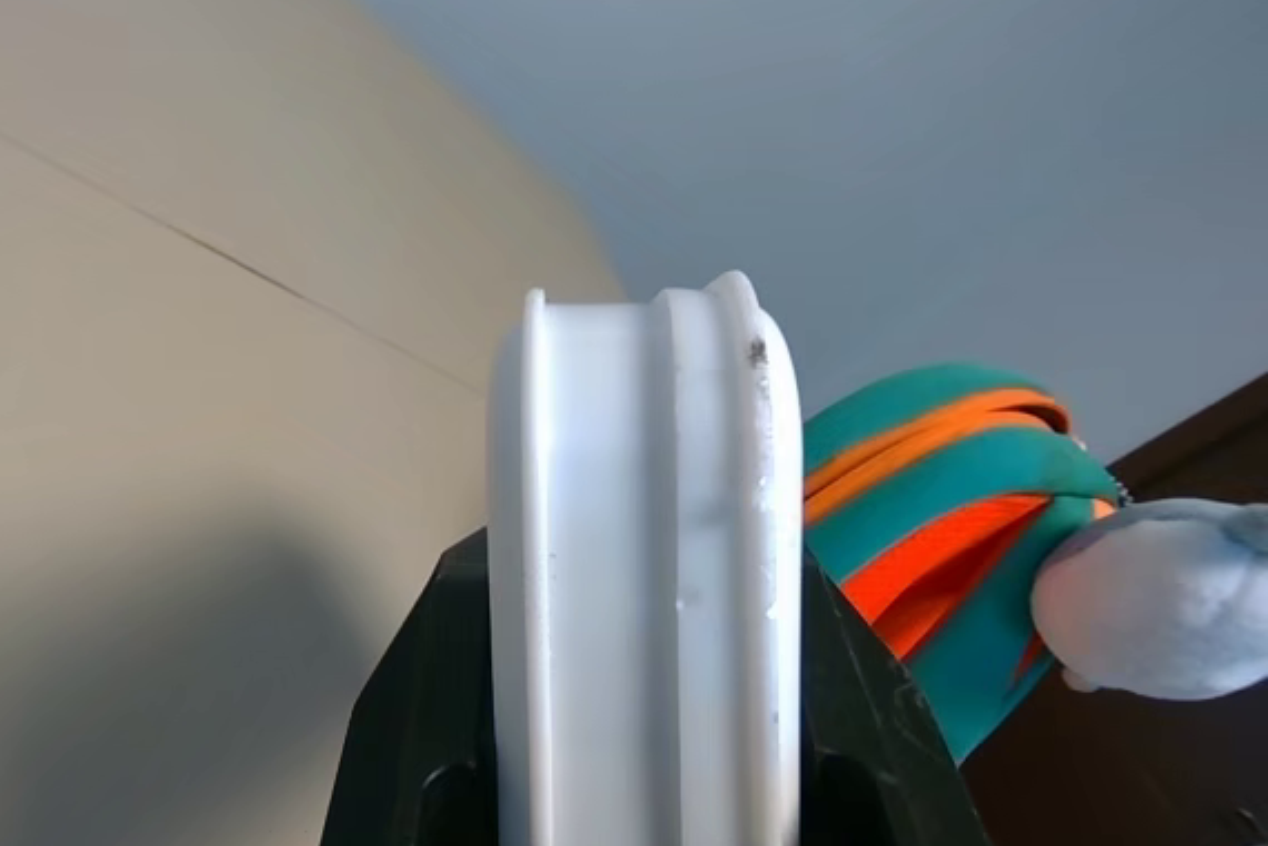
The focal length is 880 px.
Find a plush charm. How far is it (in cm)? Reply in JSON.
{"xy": [1151, 599], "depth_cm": 28.7}
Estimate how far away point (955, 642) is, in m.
0.35
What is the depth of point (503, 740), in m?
0.08
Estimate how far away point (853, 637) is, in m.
0.09
